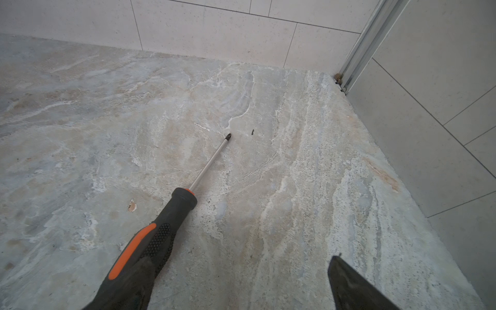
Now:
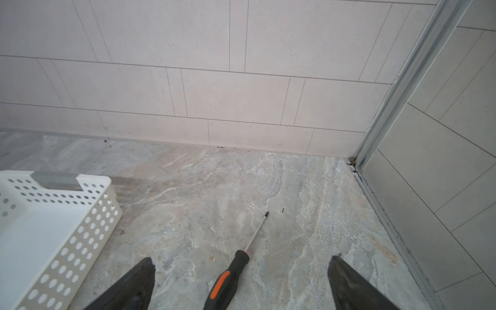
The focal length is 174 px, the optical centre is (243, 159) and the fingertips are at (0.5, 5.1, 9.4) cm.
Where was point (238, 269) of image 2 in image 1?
[172, 219]
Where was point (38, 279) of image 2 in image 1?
out of view
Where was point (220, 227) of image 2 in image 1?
[151, 158]
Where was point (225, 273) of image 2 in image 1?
[147, 229]
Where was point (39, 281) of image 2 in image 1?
out of view
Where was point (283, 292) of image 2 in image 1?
[253, 244]
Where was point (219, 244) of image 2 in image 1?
[146, 183]
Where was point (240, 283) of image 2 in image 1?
[181, 240]
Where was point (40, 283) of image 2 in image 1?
out of view
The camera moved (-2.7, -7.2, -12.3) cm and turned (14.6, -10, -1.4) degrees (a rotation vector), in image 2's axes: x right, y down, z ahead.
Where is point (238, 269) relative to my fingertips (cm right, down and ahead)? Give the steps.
In image 1: (172, 219)
Lens distortion: small
Without the rotation = (172, 219) rotated by (-14.6, 10, 1.4) degrees = (197, 268)
Shift in x = 197 - 238 = -41 px
Pixels from centre = 197 - 243 = -46 px
Depth = (focal length × move right - pixels from centre × move ahead) / shift = (174 × (-2.7) - (-46) × (-12.3)) / (-41) = (-469.8 - 565.8) / (-41) = -1035.6 / (-41) = 25.3 cm
Right of the camera ≈ -0.7 cm
Down from the camera ≈ 14.9 cm
Offset = (right, down, depth) - fingertips = (-0.7, 14.9, 25.3) - (0.5, 5.1, 9.4) = (-1.2, 9.8, 15.9) cm
Between the fingers? no
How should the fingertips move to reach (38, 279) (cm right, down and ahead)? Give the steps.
In image 1: out of view, so can't triangulate
Depth by eye ≈ 19.4 cm
Right of the camera ≈ -23.0 cm
Down from the camera ≈ 12.5 cm
Offset = (right, down, depth) - fingertips = (-23.0, 12.5, 19.4) - (0.5, 5.1, 9.4) = (-23.5, 7.4, 10.0) cm
Between the fingers? no
